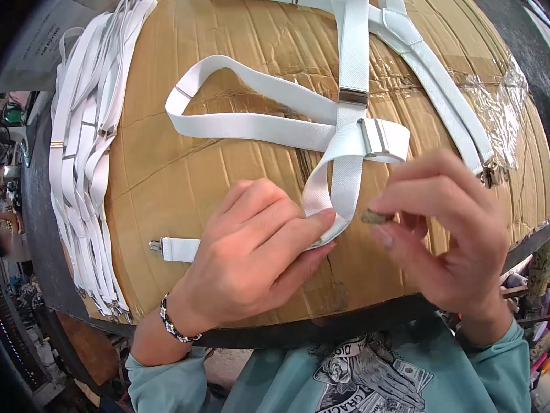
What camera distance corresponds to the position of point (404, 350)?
20.1 centimetres

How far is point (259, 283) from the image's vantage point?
0.112 meters

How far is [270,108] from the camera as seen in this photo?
189 millimetres

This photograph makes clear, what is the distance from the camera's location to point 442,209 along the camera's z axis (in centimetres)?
7.4

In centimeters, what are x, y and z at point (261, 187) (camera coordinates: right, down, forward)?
(-0.9, -1.2, 13.5)

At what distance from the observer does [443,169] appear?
8.5 cm

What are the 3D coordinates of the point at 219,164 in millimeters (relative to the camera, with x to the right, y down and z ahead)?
(-55, -42, 202)

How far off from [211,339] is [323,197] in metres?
0.235

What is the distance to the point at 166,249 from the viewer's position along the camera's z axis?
0.210m

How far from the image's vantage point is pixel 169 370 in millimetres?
180

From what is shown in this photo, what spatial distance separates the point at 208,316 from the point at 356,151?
16.1 cm

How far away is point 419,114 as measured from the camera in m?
0.157

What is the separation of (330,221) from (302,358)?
196 mm

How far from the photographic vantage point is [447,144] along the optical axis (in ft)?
0.494

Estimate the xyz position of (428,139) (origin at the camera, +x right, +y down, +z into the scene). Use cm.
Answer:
(14.5, -6.6, 15.7)
